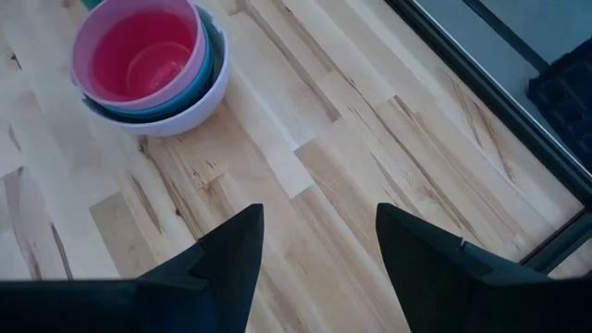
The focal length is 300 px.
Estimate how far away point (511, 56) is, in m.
1.443
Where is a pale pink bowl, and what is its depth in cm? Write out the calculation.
Location: (97, 84)
Endpoints: (72, 55), (203, 55)
Apparent size = 203 − 72 = 131 px
Actual size ≈ 14.8 cm
Distance from the camera = focal length × actual size ÷ apparent size = 300 × 14.8 ÷ 131 = 33.9 cm
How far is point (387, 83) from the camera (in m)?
0.444
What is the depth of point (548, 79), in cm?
124.6
